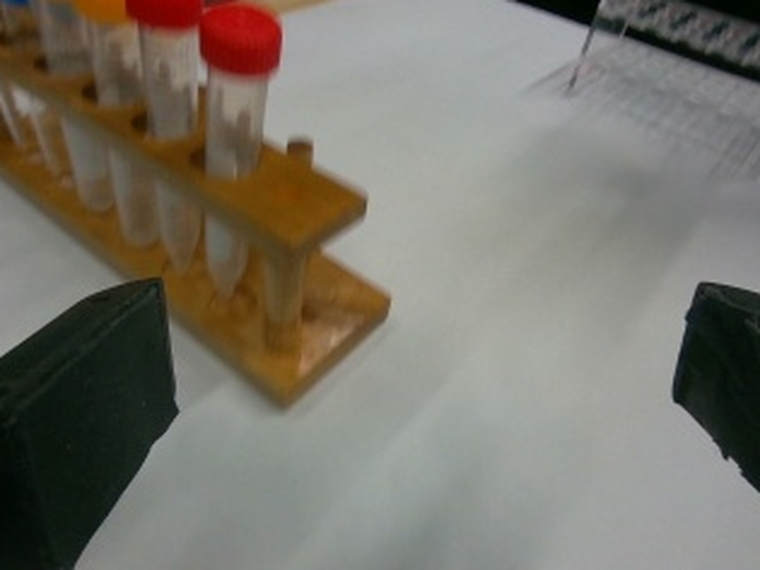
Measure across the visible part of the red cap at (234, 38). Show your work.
True size ≈ 2.1 cm
Edge pixels: (201, 38), (281, 38)
Size in pixels = 281 - 201 = 80 px
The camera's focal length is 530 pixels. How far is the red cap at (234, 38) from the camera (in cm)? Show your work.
Depth = focal length · true size / size in pixels = 530 · 2.1 / 80 = 13.9 cm
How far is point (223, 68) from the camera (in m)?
0.143
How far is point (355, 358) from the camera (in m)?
0.224
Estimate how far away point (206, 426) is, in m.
0.195
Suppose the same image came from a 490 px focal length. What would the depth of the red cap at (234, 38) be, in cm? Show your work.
Depth = focal length · true size / size in pixels = 490 · 2.1 / 80 = 12.9 cm
